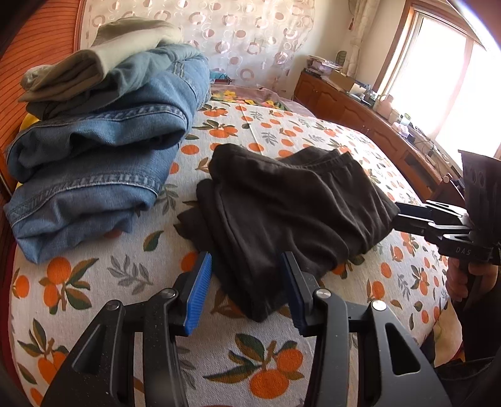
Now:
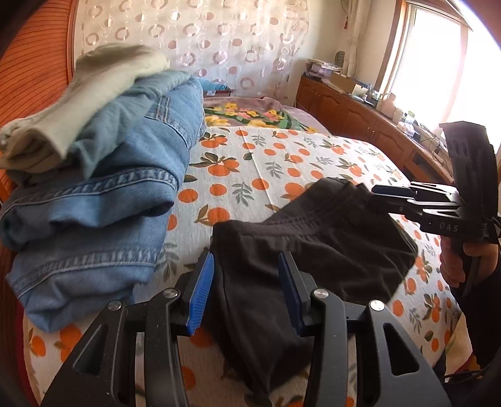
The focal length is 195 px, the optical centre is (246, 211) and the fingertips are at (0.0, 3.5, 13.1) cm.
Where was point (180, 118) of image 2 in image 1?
[192, 79]
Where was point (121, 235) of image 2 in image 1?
[131, 162]
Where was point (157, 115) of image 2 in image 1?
[175, 73]
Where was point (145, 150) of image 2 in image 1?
[165, 92]
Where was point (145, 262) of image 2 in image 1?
[149, 187]
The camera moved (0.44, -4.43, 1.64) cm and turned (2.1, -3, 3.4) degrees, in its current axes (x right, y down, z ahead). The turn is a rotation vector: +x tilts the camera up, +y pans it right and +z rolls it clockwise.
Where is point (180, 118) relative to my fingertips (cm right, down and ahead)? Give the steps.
Same point in image 1: (192, 79)
Lens distortion: too large to triangulate
Depth: about 15.2 cm
Right of the camera: about -5.9 cm
Down from the camera: about -8.3 cm
From the fingertips = (right, down, depth) - fingertips = (-5.9, -8.3, 15.2) - (0.0, 3.5, 13.1) = (-5.9, -11.8, 2.1) cm
Is that point where the fingertips would close? no
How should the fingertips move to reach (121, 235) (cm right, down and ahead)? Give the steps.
Same point in image 1: (131, 162)
Lens distortion: too large to triangulate
Depth: about 11.3 cm
Right of the camera: about -8.5 cm
Down from the camera: about 1.7 cm
From the fingertips = (right, down, depth) - fingertips = (-8.5, 1.7, 11.3) - (0.0, 3.5, 13.1) = (-8.5, -1.8, -1.8) cm
Is that point where the fingertips would close? no
